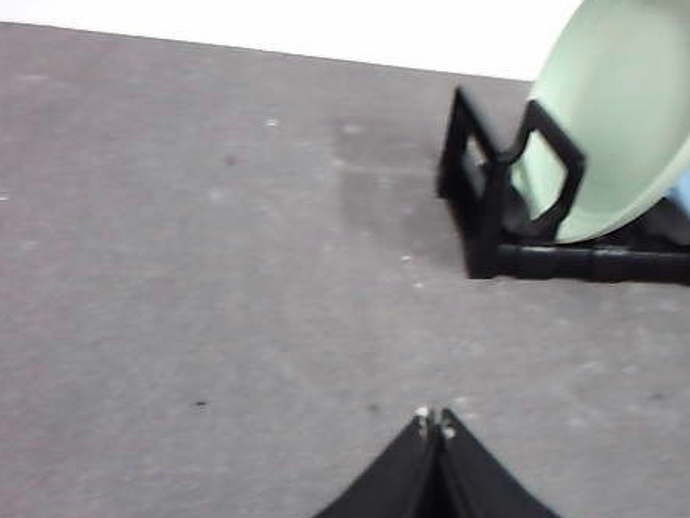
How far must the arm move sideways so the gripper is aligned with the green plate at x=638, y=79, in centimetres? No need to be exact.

Right 13 centimetres

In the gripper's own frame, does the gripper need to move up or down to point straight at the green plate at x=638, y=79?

Up

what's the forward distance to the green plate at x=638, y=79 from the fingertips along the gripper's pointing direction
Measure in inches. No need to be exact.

14 inches

